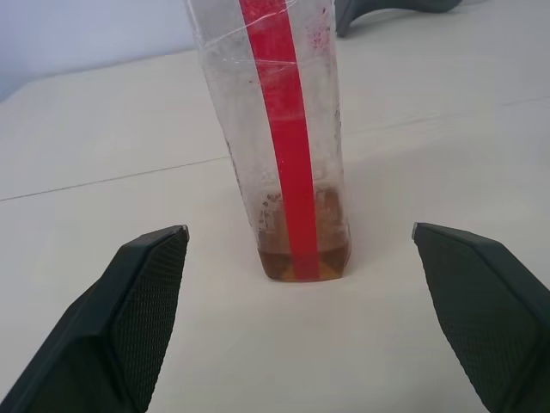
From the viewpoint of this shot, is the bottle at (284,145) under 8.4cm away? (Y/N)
N
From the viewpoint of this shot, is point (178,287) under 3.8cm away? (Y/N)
N
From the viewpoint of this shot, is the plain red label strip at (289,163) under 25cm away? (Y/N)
Y
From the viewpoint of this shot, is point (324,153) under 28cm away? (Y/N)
Y
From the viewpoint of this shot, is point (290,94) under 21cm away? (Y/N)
Y
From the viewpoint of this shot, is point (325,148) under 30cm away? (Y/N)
Y
